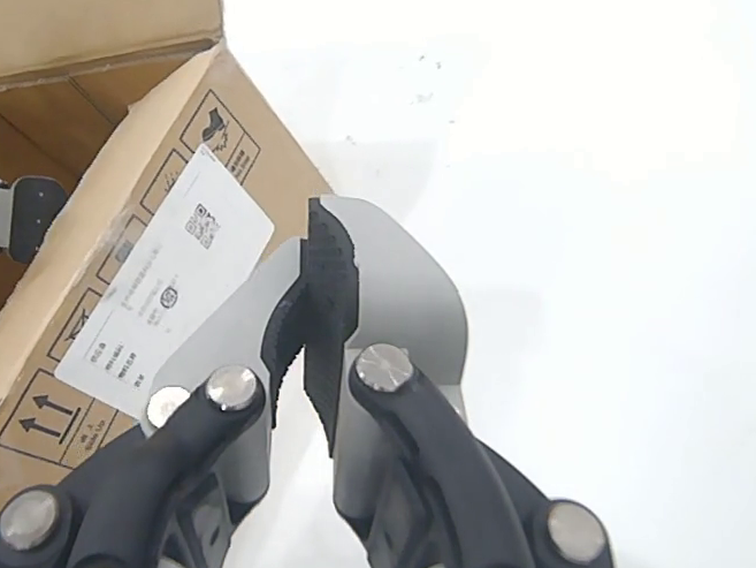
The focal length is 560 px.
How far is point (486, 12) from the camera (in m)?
0.435
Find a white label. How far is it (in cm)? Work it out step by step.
Position in the image: (210, 231)
Endpoints: (99, 398), (240, 186)
Size in pixels = √((240 − 99)² + (398 − 186)²) = 255 px
True size ≈ 11.4 cm
Distance = focal length × true size / size in pixels = 560 × 11.4 / 255 = 25.0 cm
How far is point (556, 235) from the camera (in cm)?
30.9
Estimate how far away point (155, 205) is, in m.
0.237
